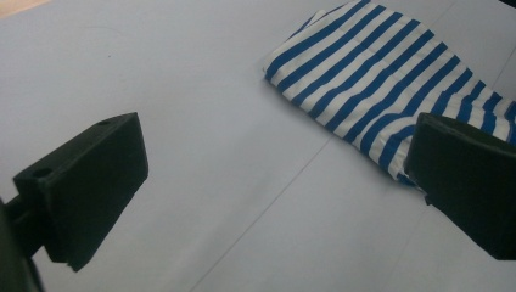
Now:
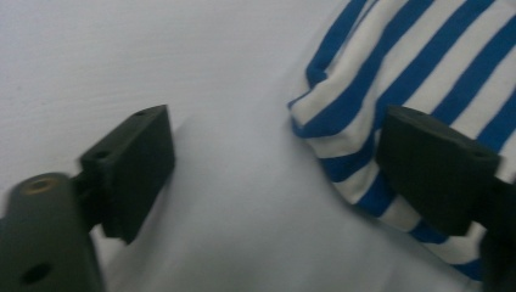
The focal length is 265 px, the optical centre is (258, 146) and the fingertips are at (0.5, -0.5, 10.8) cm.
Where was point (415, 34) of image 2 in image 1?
[319, 46]
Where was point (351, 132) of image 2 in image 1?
[283, 70]
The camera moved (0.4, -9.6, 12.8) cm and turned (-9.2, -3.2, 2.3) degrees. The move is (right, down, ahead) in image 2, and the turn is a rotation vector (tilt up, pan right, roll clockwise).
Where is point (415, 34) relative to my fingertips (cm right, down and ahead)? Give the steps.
Same point in image 1: (319, 46)
Lens distortion: small
With the camera's turn undone = (319, 46) rotated by (9.2, 3.2, -2.3) degrees = (335, -11)
Parallax in x = 335 - 415 = -80 px
Pixels from centre = 335 - 258 = 77 px
Depth = (focal length * move right - pixels from centre * move ahead) / parallax = (265 * 0.4 - 77 * 12.8) / (-80) = (106 - 985.6) / (-80) = -879.6 / (-80) = 11.0 cm
Right of the camera = (x - centre x) * depth / focal length = (415 - 258) * 11.0 / 265 = 6.5 cm
Down from the camera = (y - centre y) * depth / focal length = (34 - 146) * 11.0 / 265 = -4.6 cm
From the fingertips = (right, down, depth) - fingertips = (6.5, -4.6, 11.0) - (0.5, -0.5, 10.8) = (6.0, -4.1, 0.2) cm
Between the fingers? no
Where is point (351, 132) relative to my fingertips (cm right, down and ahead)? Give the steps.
Same point in image 1: (283, 70)
Lens distortion: small
With the camera's turn undone = (283, 70) rotated by (9.2, 3.2, -2.3) degrees = (296, 19)
Parallax in y = 19 - 132 = -113 px
Pixels from centre = 19 - 146 = -127 px
Depth = (focal length * move down - pixels from centre * move ahead) / parallax = (265 * (-9.6) - (-127) * 12.8) / (-113) = (-2544 - (-1625.6)) / (-113) = -918.4 / (-113) = 8.1 cm
Right of the camera = (x - centre x) * depth / focal length = (351 - 258) * 8.1 / 265 = 2.8 cm
Down from the camera = (y - centre y) * depth / focal length = (132 - 146) * 8.1 / 265 = -0.4 cm
From the fingertips = (right, down, depth) - fingertips = (2.8, -0.4, 8.1) - (0.5, -0.5, 10.8) = (2.3, 0.1, -2.7) cm
Between the fingers? maybe
